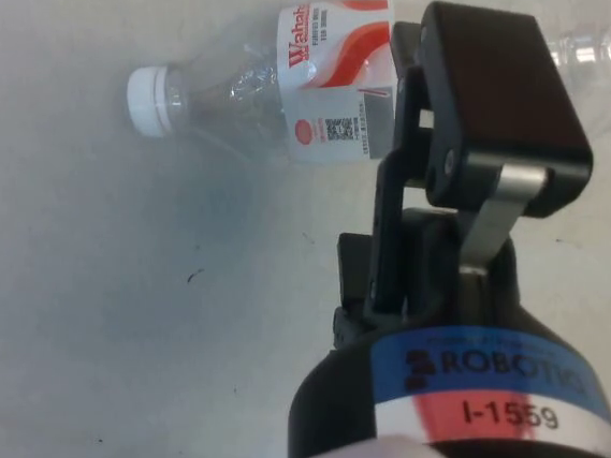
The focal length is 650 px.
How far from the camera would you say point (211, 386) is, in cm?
Point (211, 386) sits about 49.1 cm away.

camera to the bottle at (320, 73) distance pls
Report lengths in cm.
26.3 cm.

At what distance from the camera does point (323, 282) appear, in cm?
About 41.9 cm.

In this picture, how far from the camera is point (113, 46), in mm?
I'd estimate 311 mm.

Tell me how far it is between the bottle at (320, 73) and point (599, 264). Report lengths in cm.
Estimated: 24.7 cm.

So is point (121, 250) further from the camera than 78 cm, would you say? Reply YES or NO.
NO

